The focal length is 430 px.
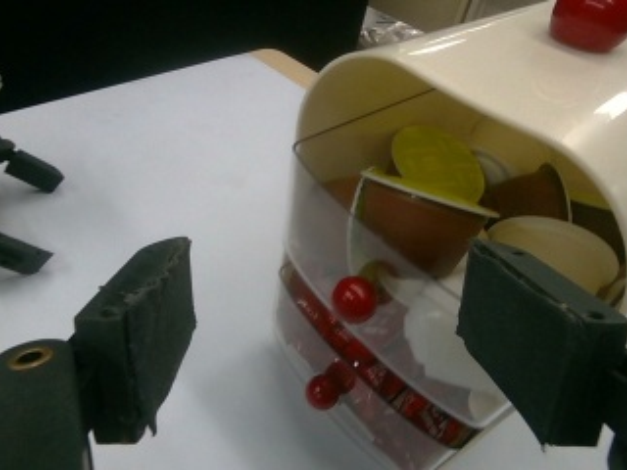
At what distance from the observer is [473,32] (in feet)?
0.495

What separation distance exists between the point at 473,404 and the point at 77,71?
20.72 inches

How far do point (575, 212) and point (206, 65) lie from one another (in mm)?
484

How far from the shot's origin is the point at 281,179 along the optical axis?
41.1 centimetres

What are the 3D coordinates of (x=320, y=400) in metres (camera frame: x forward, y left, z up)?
(0.209, -0.003, -0.081)

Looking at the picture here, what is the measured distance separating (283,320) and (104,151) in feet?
0.903

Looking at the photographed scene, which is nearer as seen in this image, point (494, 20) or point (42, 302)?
point (494, 20)

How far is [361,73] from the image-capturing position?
0.156m

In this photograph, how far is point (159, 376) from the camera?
76mm

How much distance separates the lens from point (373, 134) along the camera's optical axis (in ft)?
0.624

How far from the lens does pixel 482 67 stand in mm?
131

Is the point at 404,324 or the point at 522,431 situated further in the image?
the point at 522,431

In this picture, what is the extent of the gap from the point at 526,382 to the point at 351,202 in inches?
4.36

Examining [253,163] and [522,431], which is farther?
[253,163]

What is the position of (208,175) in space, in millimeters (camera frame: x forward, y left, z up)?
(399, 100, 57)

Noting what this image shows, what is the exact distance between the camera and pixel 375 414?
0.204 m

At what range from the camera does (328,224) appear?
0.174 meters

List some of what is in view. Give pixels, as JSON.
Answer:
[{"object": "clear drawer", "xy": [383, 390]}]
